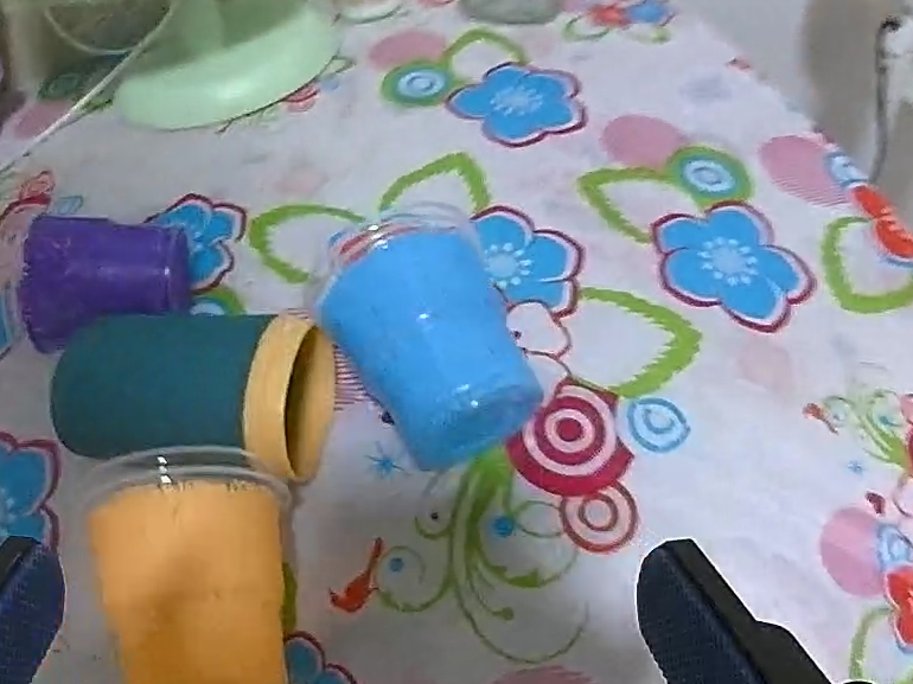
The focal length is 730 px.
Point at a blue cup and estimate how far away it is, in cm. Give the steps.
Location: (427, 344)
Edge pixels: (361, 382), (503, 298)
Apparent size = √((503 − 361)² + (382 − 298)²) = 165 px
Physical size ≈ 6.1 cm
Depth = focal length × physical size / apparent size = 730 × 6.1 / 165 = 27.0 cm
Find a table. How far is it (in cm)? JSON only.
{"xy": [771, 433], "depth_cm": 26.2}
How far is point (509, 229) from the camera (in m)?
0.36
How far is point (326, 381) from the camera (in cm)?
30.4
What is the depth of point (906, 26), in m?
0.51
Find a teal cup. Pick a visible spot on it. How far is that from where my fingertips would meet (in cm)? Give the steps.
Where the fingertips would meet: pixel (354, 543), depth ≈ 12.9 cm
Teal cup: pixel (166, 388), depth ≈ 26.8 cm
Forward = object depth − fingertip depth = 26.8 − 12.9 = 13.9 cm
Right of the fingertips ≈ -6.9 cm
Down from the fingertips ≈ -1.9 cm
Straight-line distance = √(forward² + right² + down²) = √(13.9² + (-6.9)² + (-1.9)²) = 15.6 cm
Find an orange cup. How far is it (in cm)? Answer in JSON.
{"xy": [192, 599], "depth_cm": 20.9}
